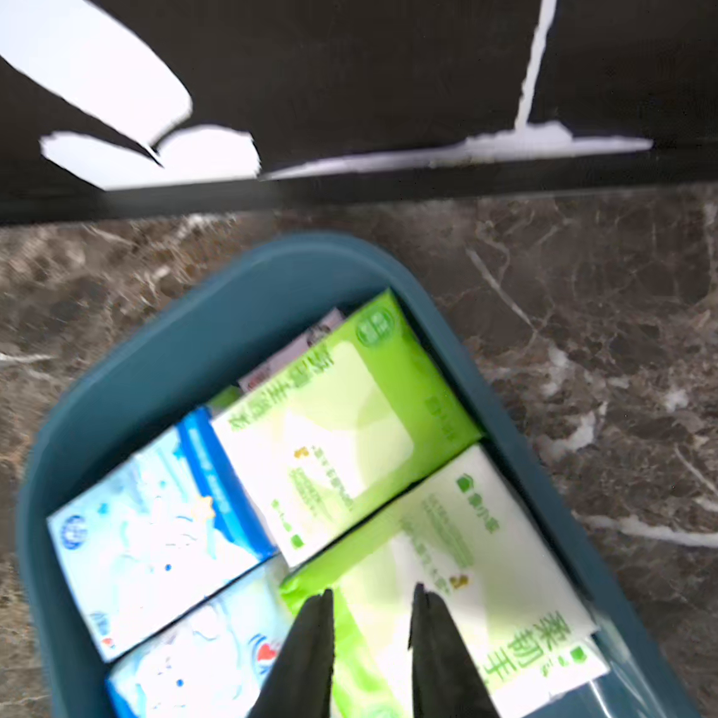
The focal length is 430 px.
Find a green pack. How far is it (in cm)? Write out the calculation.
Pixel: (354, 423)
Edges: (248, 494), (434, 364)
Span in pixels = sqrt((434 - 248)^2 + (494 - 364)^2) = 227 px
Real span ≈ 7.0 cm
Depth = focal length * real span / span in pixels = 430 * 7.0 / 227 = 13.3 cm
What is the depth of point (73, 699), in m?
0.136
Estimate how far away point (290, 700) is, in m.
0.064
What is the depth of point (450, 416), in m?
0.124
